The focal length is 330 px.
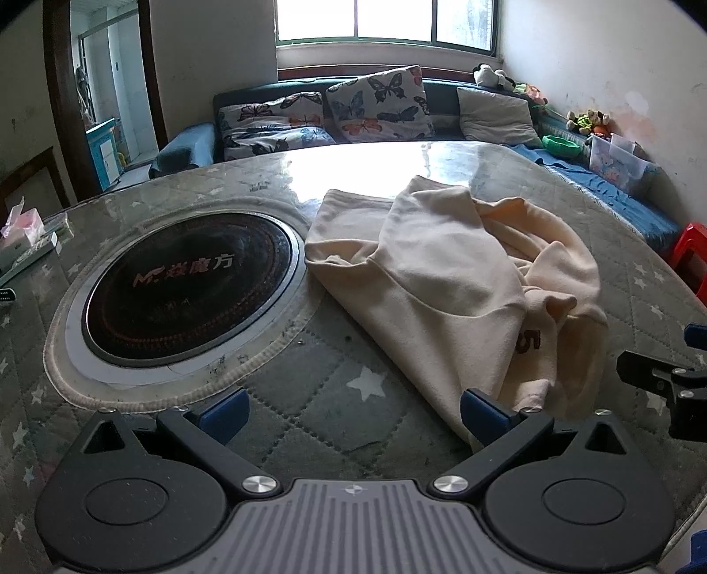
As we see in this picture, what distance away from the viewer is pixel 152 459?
6.2 cm

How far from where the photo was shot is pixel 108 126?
213.8cm

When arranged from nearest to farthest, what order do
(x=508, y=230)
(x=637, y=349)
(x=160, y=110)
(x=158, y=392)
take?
(x=158, y=392)
(x=637, y=349)
(x=508, y=230)
(x=160, y=110)

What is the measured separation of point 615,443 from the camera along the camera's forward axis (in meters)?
0.065

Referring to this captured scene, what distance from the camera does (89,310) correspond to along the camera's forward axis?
0.247 meters

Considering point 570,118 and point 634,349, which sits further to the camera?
point 570,118

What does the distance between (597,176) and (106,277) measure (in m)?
2.202

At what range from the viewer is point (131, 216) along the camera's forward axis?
0.387m

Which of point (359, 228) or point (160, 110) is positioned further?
point (160, 110)

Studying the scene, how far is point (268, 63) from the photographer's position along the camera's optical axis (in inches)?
60.64

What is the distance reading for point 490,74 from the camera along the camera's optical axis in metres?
1.784

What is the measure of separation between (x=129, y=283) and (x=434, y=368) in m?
0.298

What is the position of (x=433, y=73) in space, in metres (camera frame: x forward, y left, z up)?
(2.039, -0.582, 1.864)

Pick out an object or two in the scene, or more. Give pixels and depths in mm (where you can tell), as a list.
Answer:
- round black cooktop (190, 287): 271 mm
- cream garment (455, 282): 218 mm
- tissue box (22, 225)
- quilted grey table cover (309, 405): 188 mm

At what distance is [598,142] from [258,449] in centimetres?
223.6

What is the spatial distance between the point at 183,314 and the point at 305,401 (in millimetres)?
137

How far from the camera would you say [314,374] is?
20.5 cm

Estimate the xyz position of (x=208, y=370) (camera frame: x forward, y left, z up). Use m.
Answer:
(0.204, 0.101, -0.039)
